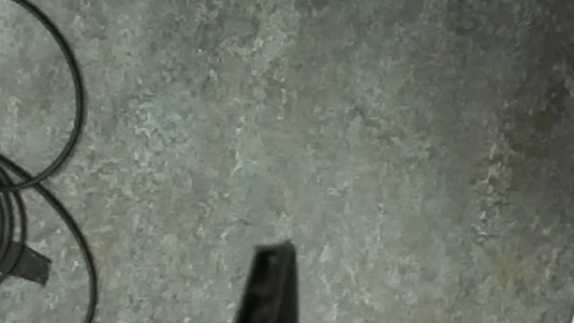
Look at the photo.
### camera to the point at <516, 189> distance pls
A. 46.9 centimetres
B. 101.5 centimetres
B

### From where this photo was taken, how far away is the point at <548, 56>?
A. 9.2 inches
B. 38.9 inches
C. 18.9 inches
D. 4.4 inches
B

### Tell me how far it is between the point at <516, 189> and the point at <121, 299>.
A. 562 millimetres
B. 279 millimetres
A

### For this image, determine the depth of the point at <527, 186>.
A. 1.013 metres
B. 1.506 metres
A

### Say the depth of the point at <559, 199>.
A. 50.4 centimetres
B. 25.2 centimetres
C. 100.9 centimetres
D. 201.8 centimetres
C

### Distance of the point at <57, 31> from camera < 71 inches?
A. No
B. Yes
B

